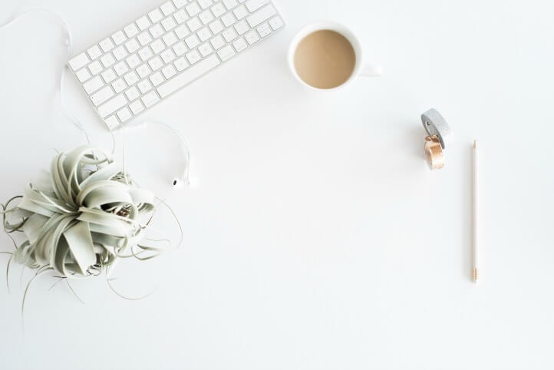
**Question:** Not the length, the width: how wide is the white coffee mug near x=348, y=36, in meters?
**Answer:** 0.089 m

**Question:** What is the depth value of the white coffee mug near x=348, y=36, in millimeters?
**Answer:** 890 mm

